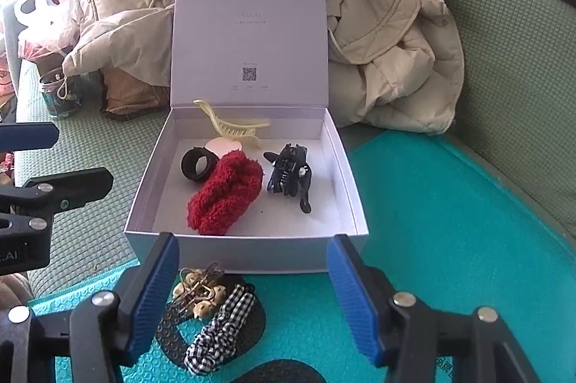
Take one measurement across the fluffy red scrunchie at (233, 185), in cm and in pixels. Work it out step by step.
Physical size ~ 4.8 cm
Opposite edges: (205, 181), (245, 210)
Size in the image = sqrt((245 - 205)**2 + (210 - 181)**2) = 49 px
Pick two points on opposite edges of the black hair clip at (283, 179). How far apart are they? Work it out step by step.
Physical size ~ 5.2 cm
Opposite edges: (269, 181), (311, 177)
Size in the image = sqrt((311 - 269)**2 + (181 - 177)**2) = 42 px
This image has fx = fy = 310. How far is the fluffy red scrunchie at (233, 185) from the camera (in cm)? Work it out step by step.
Depth = focal length * physical size / size in the image = 310 * 4.8 / 49 = 30.4 cm
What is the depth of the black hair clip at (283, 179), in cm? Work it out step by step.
Depth = focal length * physical size / size in the image = 310 * 5.2 / 42 = 38.4 cm
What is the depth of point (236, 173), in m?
0.318
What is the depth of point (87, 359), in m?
0.051
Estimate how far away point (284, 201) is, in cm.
36.3
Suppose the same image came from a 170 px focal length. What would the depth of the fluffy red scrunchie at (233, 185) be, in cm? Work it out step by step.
Depth = focal length * physical size / size in the image = 170 * 4.8 / 49 = 16.7 cm
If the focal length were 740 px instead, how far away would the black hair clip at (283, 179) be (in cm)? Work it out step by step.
Depth = focal length * physical size / size in the image = 740 * 5.2 / 42 = 91.6 cm
